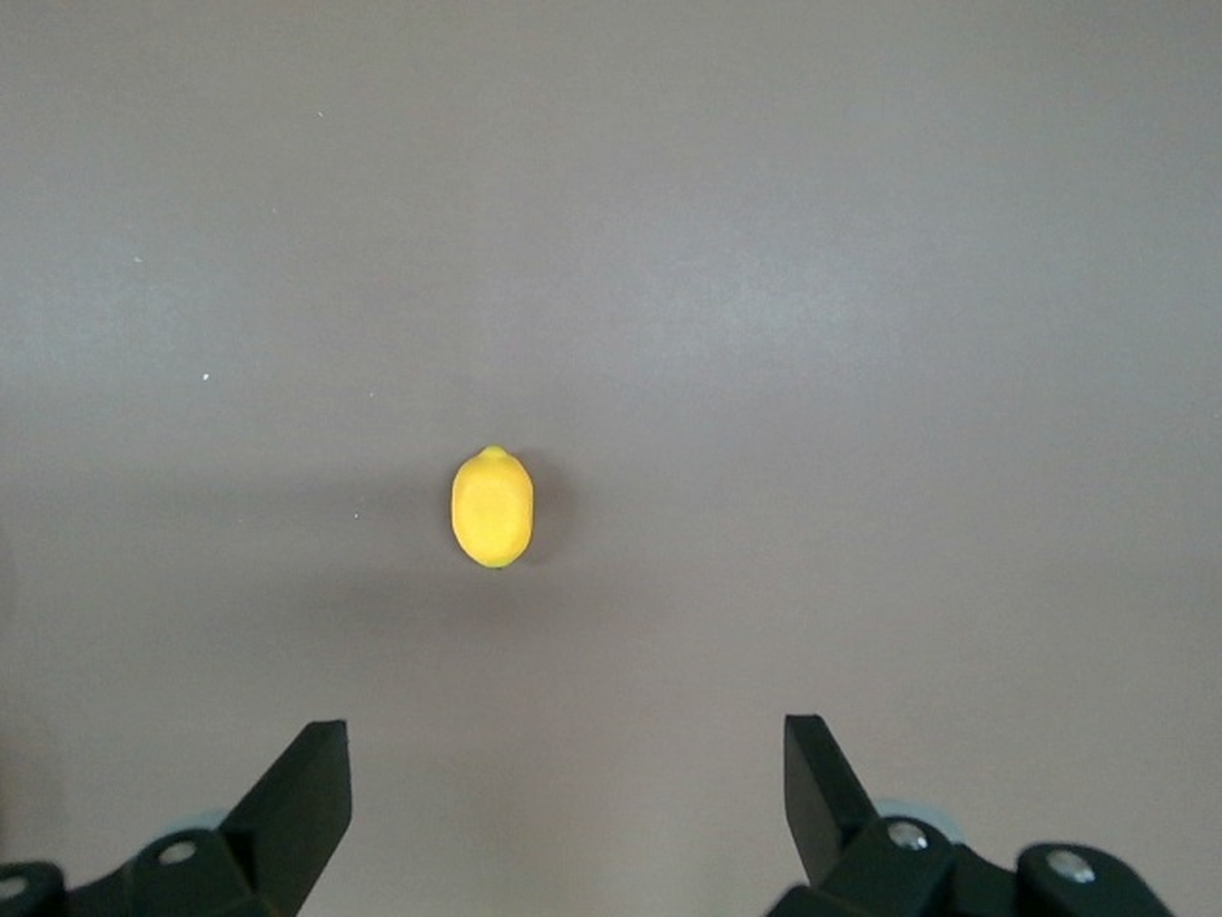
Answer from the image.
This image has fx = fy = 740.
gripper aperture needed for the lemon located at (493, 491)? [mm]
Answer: I'd say 58 millimetres.
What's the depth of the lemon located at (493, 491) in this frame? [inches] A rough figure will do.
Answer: Estimated at 21 inches.
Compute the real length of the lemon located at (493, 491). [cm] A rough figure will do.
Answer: Somewhere around 9 centimetres.
